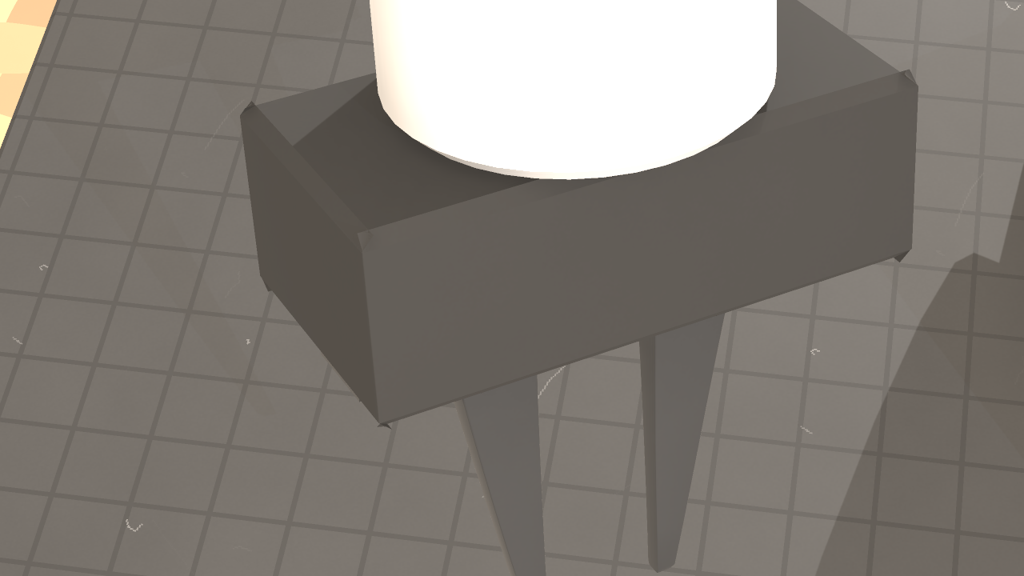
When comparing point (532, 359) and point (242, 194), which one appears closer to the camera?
point (532, 359)

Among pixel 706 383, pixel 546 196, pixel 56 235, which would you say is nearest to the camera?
pixel 546 196

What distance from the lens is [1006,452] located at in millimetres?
599

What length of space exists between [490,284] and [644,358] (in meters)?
0.068

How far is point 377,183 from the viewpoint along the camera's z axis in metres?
0.398

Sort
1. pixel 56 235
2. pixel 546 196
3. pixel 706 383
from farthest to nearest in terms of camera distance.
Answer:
pixel 56 235
pixel 706 383
pixel 546 196

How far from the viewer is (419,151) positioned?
1.333 ft

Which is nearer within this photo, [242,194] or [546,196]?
[546,196]

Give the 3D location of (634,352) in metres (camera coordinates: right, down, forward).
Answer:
(0.031, 0.016, 0.621)

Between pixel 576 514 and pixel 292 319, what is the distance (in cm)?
9.3

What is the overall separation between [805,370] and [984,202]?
73 mm

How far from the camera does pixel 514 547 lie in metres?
0.462

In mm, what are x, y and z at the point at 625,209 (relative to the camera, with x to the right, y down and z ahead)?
(18, -13, 405)

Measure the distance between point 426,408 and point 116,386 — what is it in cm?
23.1

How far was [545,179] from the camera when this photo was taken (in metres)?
0.397

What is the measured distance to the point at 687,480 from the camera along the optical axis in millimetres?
475

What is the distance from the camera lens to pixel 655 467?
469 mm

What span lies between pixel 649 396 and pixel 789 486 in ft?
0.465

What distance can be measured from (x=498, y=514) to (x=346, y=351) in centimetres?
6.3

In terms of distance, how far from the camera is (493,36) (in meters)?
0.382

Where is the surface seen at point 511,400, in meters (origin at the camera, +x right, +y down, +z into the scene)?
(0.000, 0.020, 0.444)

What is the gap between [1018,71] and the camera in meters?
0.675
